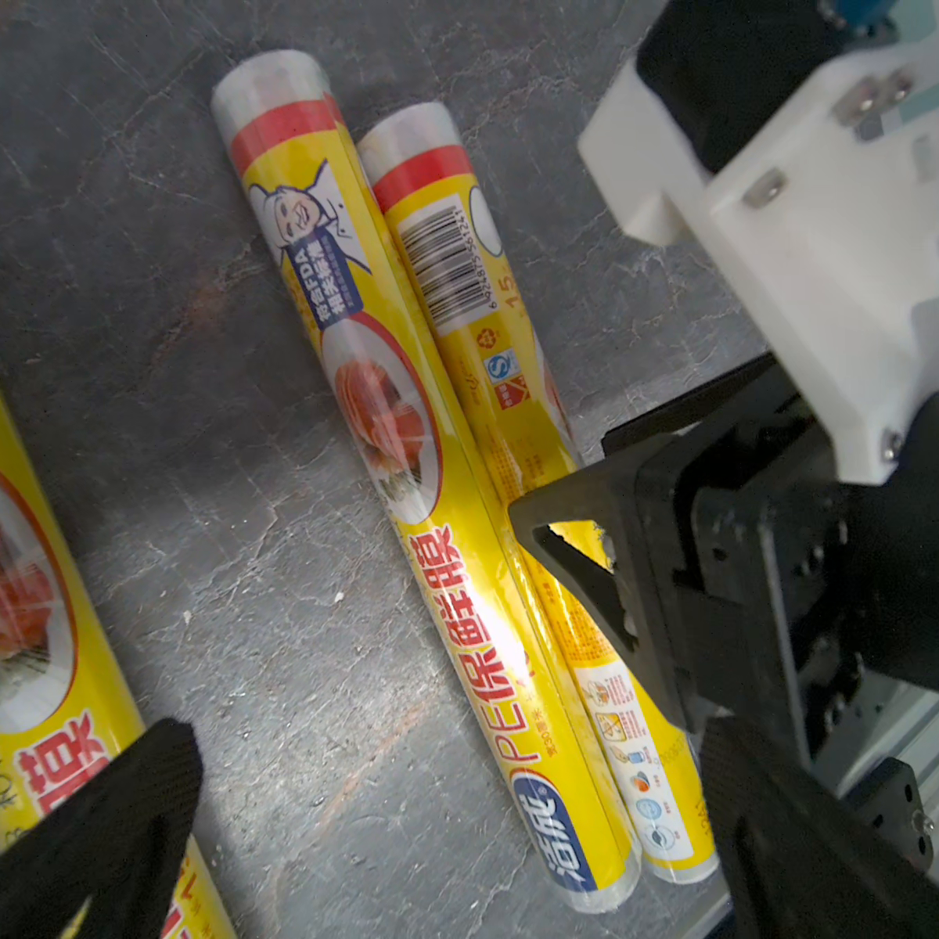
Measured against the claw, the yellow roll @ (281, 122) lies left.
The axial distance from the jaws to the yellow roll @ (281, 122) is 12 centimeters.
